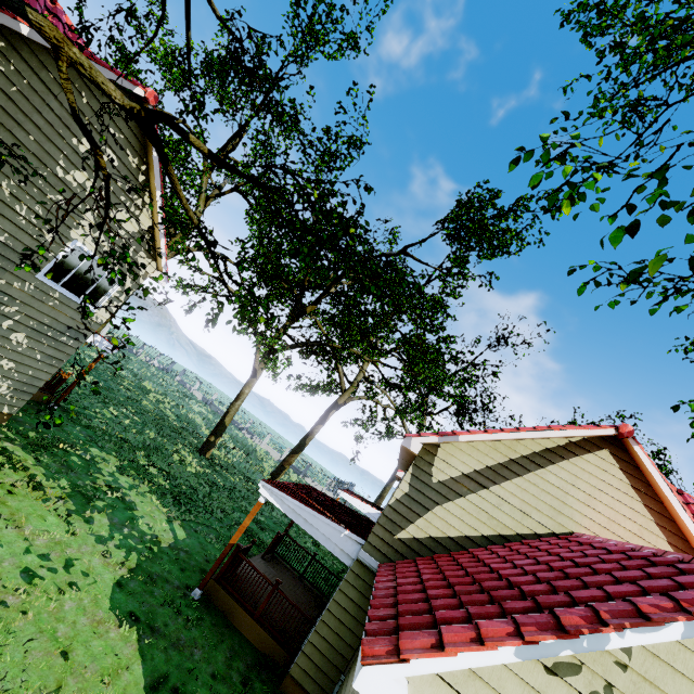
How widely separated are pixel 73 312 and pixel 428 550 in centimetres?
1202

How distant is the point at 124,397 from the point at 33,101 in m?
19.1

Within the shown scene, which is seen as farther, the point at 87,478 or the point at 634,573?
the point at 87,478

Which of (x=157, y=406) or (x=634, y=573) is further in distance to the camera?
(x=157, y=406)

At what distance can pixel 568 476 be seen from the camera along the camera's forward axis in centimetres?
877

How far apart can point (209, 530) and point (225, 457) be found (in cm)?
1329

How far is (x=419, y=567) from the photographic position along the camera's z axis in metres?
7.28

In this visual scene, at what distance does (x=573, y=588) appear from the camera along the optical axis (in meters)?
4.68

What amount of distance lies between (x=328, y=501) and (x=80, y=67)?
41.6 ft

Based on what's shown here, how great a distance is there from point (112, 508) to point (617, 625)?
11769mm

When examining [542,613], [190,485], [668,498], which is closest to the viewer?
[542,613]

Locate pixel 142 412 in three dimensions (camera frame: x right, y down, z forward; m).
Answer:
(-13.05, 4.19, 22.16)

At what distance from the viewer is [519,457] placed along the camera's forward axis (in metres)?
9.09

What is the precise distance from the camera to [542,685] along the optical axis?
3.67 meters

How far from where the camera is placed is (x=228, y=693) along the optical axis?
6.83 m

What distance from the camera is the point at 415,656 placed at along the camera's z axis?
12.0 ft

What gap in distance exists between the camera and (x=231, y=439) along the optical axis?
106ft

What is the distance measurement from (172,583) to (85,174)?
1070 cm

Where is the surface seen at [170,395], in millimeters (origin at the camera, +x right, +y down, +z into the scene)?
(-16869, 4619, 33219)

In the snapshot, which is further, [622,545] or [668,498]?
[668,498]

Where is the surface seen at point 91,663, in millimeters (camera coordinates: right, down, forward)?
(-4154, 5142, 5645)

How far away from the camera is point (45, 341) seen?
1014cm

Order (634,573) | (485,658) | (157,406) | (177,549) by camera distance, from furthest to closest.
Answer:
(157,406) → (177,549) → (634,573) → (485,658)
